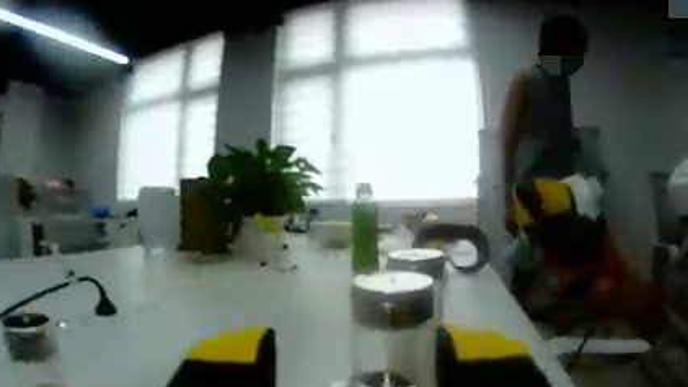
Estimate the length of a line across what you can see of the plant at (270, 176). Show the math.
Real span ≈ 34.6 cm
Edges: (211, 189), (315, 168)
Span in the image = √((315 - 211)² + (189 - 168)²) = 106 px
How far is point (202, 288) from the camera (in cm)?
60.9
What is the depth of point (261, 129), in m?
2.97
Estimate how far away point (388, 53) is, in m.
2.69
